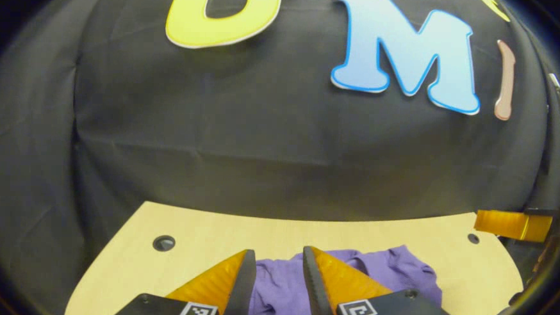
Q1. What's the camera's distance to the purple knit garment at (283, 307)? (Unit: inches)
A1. 10.1 inches.

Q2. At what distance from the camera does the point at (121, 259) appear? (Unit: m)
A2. 0.300 metres.

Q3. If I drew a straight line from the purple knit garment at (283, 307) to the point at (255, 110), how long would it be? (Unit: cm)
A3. 46.0 centimetres.

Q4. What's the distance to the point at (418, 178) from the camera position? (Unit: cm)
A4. 42.7 centimetres.

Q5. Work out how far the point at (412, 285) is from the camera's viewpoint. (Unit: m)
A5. 0.257 metres.

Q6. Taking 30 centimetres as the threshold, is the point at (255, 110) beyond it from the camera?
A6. Yes.

